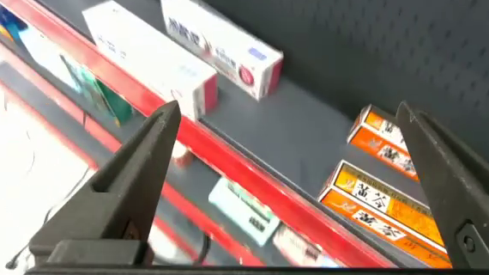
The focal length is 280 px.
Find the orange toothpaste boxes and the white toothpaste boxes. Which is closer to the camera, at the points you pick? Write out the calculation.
Orange toothpaste boxes: pixel (381, 199), depth: about 27.0 cm
White toothpaste boxes: pixel (178, 47), depth: about 34.5 cm
Compare the depths: 27.0 < 34.5
Closer: orange toothpaste boxes
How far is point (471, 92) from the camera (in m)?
0.431
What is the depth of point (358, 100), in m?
0.418
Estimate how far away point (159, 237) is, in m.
1.101
